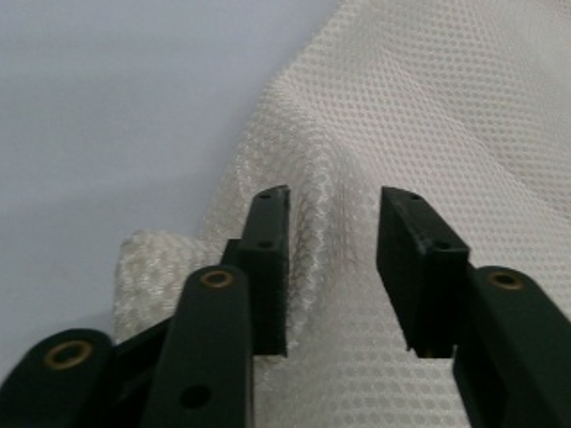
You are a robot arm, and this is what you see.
Work out how much farther point (384, 164) lies from the camera than point (102, 307) does.
A) 29 millimeters
B) 12 millimeters
C) 46 millimeters
D) 18 millimeters
-> C
What's the straight distance from point (384, 164) over to point (138, 91)?
A) 118 millimeters
B) 172 millimeters
-> A
Pick the nearer of point (491, 20) and point (138, 91).
A) point (138, 91)
B) point (491, 20)
-> A
